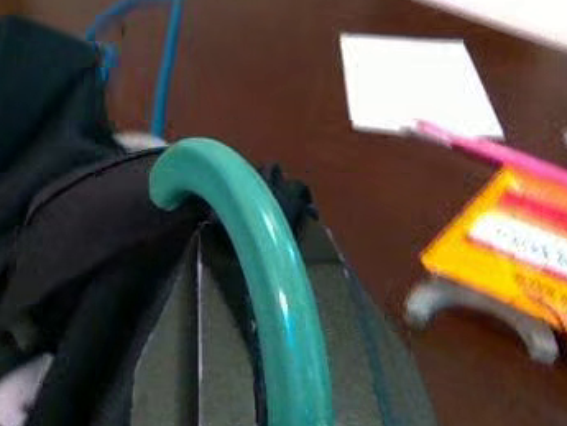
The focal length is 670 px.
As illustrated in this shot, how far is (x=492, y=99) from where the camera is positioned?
0.531 m

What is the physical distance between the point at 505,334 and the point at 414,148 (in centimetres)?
16.4

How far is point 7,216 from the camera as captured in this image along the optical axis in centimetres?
17.4

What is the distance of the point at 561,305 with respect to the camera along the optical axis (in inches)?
13.28

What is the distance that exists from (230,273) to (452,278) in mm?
281

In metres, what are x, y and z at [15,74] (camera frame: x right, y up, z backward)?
(-0.078, 0.040, -0.182)

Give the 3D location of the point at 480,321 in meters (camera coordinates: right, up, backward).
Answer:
(0.096, -0.052, -0.352)

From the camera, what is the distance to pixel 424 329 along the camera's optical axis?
34.6 centimetres

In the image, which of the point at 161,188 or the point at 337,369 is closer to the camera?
the point at 337,369

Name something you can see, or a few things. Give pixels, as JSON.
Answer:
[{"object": "teal hanger", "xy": [258, 260]}]

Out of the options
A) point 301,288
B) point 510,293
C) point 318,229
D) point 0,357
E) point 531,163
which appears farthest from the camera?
point 531,163

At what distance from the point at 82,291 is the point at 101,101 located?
0.282ft

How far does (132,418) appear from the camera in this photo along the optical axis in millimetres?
71

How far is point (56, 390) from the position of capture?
4.80 inches

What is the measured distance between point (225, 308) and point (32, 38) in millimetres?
139

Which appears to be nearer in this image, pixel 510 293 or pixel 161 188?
pixel 161 188

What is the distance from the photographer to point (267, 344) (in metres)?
0.070

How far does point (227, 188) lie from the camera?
3.13 inches
